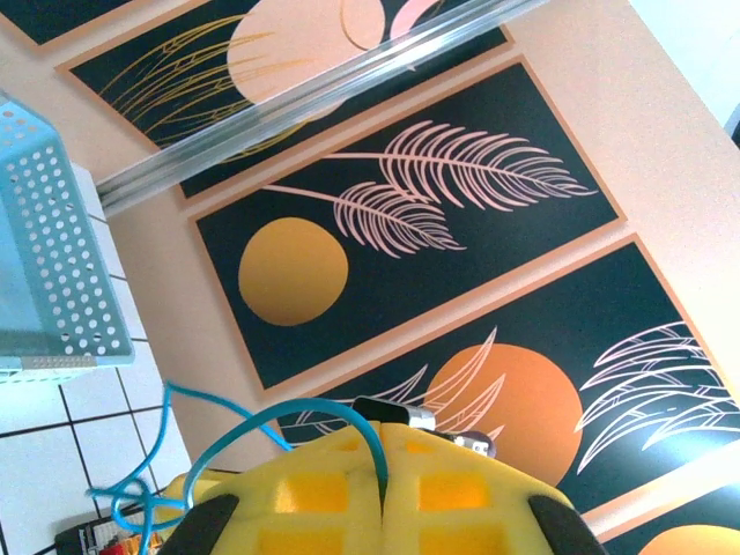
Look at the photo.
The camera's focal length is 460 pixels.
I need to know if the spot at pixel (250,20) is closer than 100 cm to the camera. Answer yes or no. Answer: yes
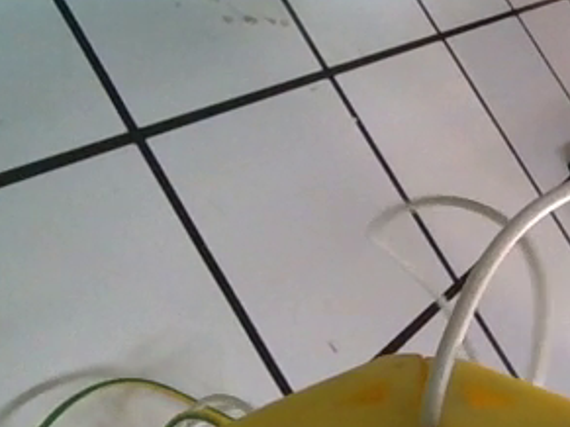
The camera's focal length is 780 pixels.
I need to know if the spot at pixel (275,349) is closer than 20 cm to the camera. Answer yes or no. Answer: no
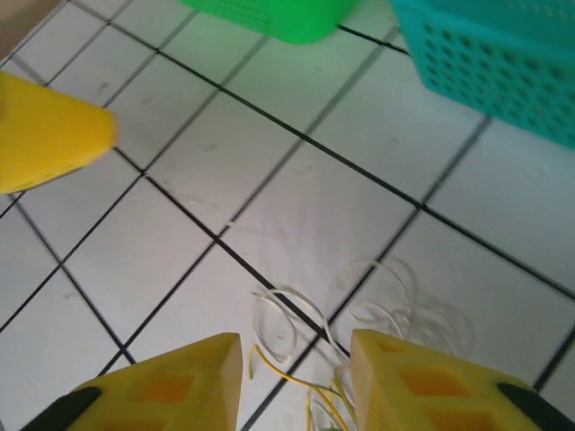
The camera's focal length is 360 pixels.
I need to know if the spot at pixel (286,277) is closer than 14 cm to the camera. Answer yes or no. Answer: no
